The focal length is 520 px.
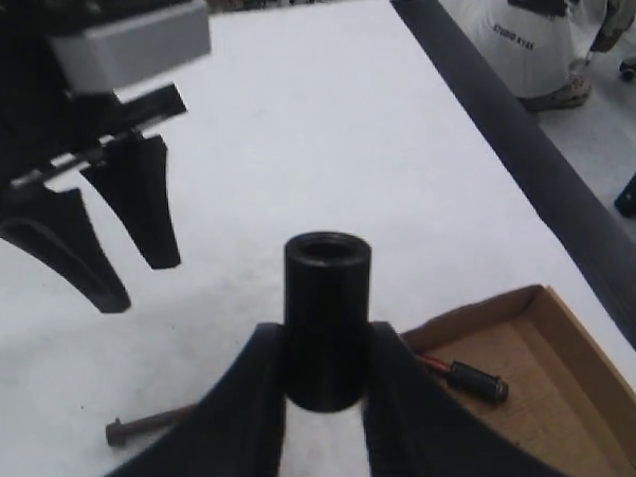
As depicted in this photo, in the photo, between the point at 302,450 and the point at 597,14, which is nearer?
the point at 302,450

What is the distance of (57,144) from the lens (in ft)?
0.772

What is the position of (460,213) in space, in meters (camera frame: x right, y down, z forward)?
(0.143, -0.026, 0.519)

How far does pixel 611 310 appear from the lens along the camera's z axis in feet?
1.517

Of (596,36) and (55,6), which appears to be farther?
(596,36)

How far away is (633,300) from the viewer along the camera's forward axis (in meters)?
0.469

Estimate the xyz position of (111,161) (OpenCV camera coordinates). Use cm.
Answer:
(-11.0, -4.2, 27.9)

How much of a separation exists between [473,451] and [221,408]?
0.037 m

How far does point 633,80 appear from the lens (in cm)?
185.5

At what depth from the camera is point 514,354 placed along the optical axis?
0.434m

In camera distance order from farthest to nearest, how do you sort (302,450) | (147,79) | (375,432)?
(302,450)
(147,79)
(375,432)

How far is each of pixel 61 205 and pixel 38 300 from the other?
0.251 meters

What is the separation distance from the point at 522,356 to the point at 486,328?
35 millimetres

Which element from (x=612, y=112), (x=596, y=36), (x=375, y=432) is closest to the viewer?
(x=375, y=432)

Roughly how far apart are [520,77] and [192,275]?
124.1cm

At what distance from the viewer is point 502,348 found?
0.436 meters

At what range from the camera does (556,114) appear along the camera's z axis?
68.09 inches

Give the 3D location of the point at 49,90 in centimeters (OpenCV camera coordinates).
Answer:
(-11.9, -6.6, 23.0)

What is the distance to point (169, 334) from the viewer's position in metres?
0.433

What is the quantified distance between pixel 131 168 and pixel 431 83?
17.95 inches

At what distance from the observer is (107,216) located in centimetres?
50.0

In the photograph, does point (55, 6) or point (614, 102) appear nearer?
point (55, 6)

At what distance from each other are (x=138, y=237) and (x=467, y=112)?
1.435 feet
